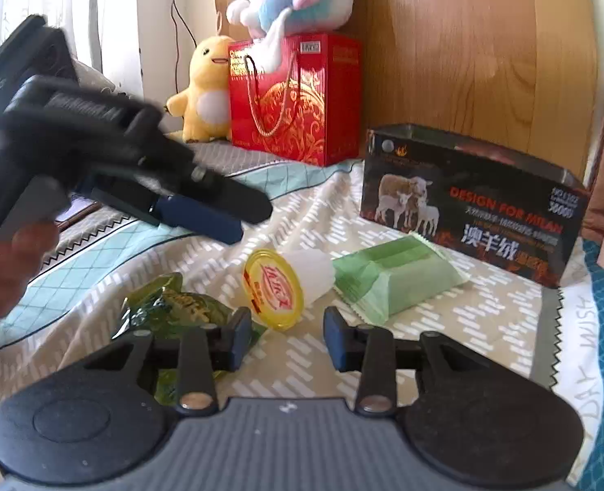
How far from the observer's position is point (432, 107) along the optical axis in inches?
13.74

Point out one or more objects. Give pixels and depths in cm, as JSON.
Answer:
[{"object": "jelly cup", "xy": [276, 288], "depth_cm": 13.2}, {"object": "dark green packet", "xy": [174, 306], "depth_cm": 14.0}, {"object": "yellow plush", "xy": [205, 94], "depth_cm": 45.7}, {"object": "red gift bag", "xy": [297, 98], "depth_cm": 37.2}, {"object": "black open box", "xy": [477, 208], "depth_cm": 19.3}, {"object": "wooden headboard", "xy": [477, 53], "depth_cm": 26.9}]

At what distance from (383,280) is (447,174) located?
0.334ft

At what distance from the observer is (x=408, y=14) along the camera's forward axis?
30.0cm

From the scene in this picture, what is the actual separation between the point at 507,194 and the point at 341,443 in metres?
0.198

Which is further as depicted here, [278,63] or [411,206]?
[278,63]

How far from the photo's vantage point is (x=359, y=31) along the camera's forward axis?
0.361 m

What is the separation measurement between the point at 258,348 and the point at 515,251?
0.187 metres

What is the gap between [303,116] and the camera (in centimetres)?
37.8

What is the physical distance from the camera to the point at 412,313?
16.0 centimetres

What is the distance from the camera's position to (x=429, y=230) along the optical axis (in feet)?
0.739

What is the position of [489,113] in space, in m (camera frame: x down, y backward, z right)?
(-0.163, -0.302, 0.236)

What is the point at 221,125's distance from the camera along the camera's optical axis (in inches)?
19.05

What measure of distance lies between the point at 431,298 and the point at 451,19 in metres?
0.346

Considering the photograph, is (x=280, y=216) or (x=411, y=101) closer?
(x=280, y=216)

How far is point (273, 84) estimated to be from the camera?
38.5 centimetres

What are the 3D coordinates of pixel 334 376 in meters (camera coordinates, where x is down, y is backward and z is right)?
(0.057, -0.124, 0.015)

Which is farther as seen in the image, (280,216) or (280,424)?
(280,216)
